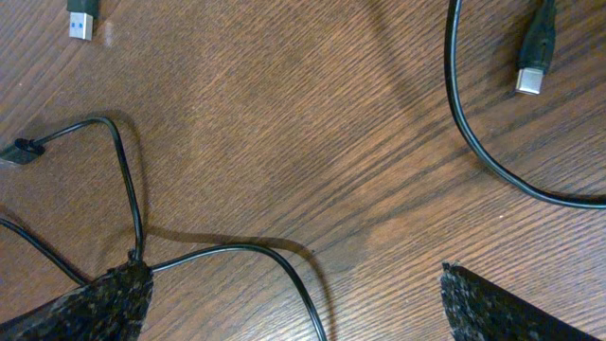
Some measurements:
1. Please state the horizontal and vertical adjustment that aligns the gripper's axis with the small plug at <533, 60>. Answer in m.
0.079 to the right; 0.061 up
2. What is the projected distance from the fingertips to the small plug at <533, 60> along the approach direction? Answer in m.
0.039
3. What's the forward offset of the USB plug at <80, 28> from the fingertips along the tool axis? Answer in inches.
4.2
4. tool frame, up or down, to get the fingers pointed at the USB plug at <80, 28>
up
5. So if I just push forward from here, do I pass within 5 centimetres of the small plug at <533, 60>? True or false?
false
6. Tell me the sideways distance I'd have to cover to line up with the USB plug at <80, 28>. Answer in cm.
11.7 to the left
